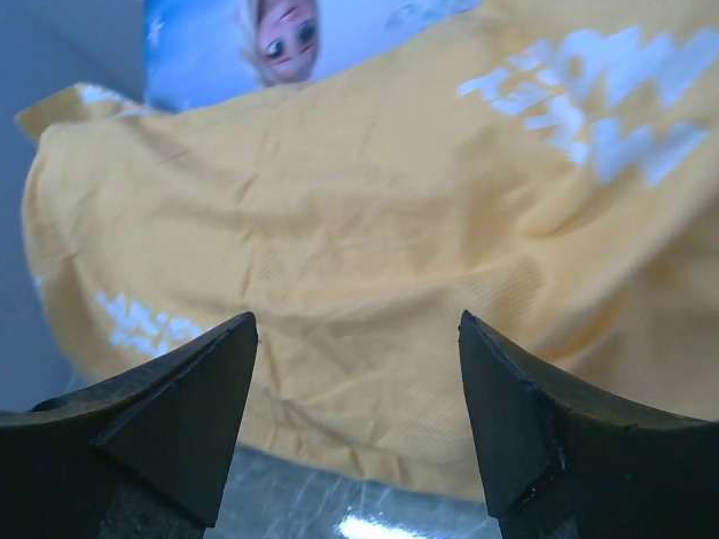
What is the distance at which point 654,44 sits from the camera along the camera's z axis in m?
0.153

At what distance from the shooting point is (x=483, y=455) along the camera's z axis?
113 mm

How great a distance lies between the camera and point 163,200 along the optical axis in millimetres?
294

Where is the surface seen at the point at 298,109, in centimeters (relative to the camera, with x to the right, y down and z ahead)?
(-3.7, -9.7, 27.4)

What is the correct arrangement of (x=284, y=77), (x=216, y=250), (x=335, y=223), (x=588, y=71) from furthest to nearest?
1. (x=284, y=77)
2. (x=216, y=250)
3. (x=335, y=223)
4. (x=588, y=71)

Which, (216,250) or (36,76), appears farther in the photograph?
(36,76)

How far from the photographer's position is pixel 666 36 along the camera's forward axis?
0.496 feet

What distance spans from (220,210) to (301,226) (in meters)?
0.059

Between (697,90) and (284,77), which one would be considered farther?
(284,77)

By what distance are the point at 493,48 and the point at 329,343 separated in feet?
0.547

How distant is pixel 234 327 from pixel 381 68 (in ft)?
0.607

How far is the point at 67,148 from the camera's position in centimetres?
36.0

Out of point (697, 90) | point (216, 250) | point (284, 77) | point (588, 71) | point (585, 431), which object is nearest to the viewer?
point (585, 431)

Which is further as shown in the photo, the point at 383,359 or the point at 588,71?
the point at 383,359

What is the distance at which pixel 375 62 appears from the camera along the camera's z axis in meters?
0.257

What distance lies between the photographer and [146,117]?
35.1 cm

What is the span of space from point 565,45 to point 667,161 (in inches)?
2.65

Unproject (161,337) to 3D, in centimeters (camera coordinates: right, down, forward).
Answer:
(-13.6, 4.7, 31.2)

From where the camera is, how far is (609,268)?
16.5cm

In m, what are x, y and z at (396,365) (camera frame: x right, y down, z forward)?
(0.019, 0.049, 0.230)

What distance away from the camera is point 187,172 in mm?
288

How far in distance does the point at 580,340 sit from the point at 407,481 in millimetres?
202

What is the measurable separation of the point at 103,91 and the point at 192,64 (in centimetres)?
9.7
